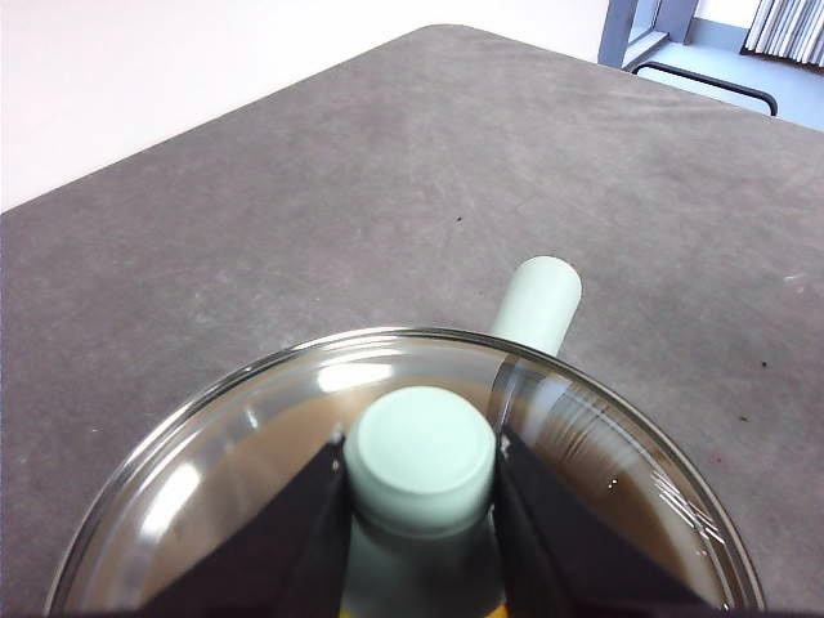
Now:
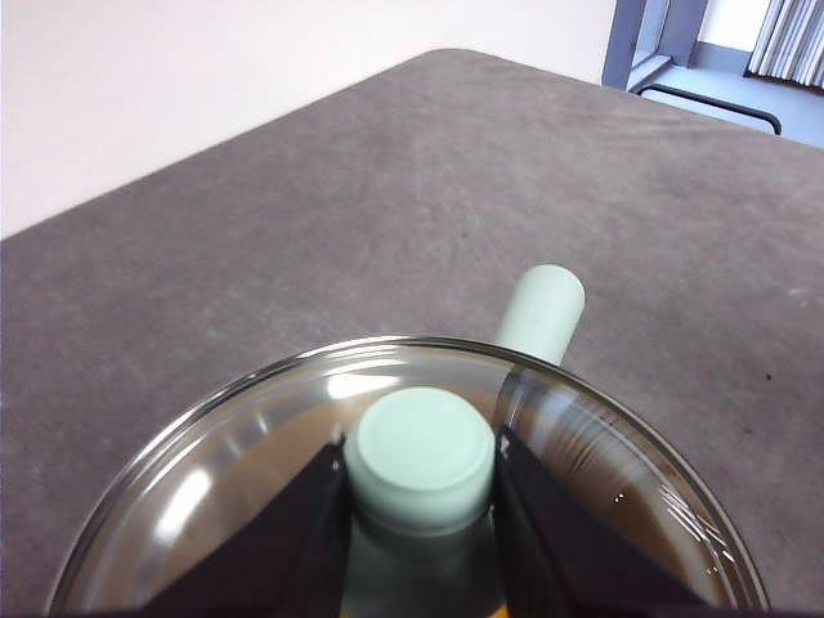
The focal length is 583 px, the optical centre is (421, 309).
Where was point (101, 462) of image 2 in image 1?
[89, 452]
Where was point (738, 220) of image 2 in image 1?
[735, 204]
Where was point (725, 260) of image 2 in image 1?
[722, 245]
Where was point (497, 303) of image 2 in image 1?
[492, 288]
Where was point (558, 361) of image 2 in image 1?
[555, 350]
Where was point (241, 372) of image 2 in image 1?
[235, 363]
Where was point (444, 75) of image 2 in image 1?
[439, 52]
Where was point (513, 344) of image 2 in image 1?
[510, 334]
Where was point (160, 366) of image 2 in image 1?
[148, 353]
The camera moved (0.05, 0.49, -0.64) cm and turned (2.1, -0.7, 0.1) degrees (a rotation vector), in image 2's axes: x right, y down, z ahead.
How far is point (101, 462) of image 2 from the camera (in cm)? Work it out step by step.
Same point in image 1: (89, 452)
Lens distortion: small
With the camera's turn undone = (89, 452) rotated by (-2.1, 0.7, -0.1) degrees = (95, 474)
Shift in y = 474 − 462 = 12 px
Pixels from centre = 474 − 309 = 165 px
Depth = (focal length × move down − pixels from centre × move ahead) ÷ shift = (583 × 0.49 − 165 × (-0.64)) ÷ 12 = (285.67 − (-105.6)) ÷ 12 = 391.27 ÷ 12 = 32.6 cm
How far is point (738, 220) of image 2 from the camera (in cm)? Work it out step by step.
Same point in image 1: (735, 204)
Lens distortion: small
With the camera's turn undone = (735, 204) rotated by (-2.1, 0.7, -0.1) degrees = (742, 225)
Shift in y = 225 − 220 = 5 px, too small to triangulate
Depth by eye ≈ 51.8 cm
